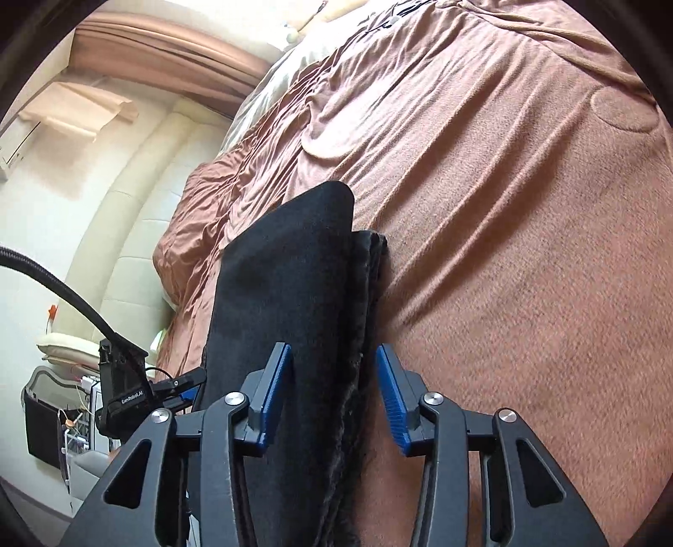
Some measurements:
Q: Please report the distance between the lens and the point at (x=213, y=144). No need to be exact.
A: Measured from the camera, the point at (x=213, y=144) is 138 cm away.
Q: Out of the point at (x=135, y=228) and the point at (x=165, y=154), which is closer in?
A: Out of the point at (x=135, y=228) and the point at (x=165, y=154), closest to the camera is the point at (x=135, y=228).
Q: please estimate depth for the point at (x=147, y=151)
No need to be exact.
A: The camera is separated from the point at (x=147, y=151) by 113 cm.
